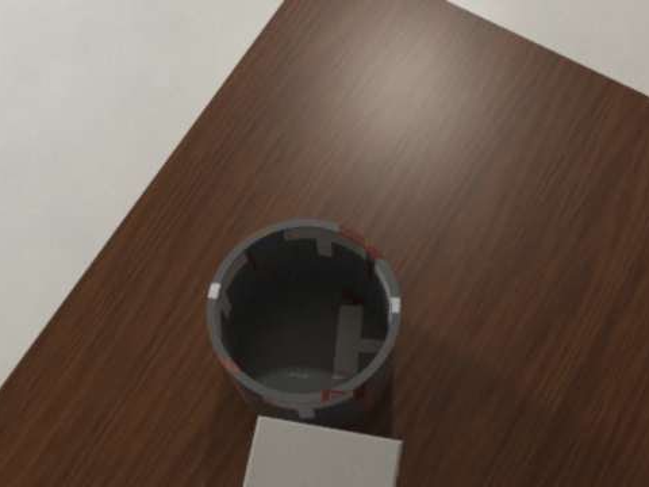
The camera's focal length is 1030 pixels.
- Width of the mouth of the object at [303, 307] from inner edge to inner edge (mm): 53
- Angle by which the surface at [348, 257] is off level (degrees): 88
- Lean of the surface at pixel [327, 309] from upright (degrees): 90
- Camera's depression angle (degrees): 67
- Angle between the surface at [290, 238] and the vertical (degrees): 2
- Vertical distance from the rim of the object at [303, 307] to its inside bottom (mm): 44
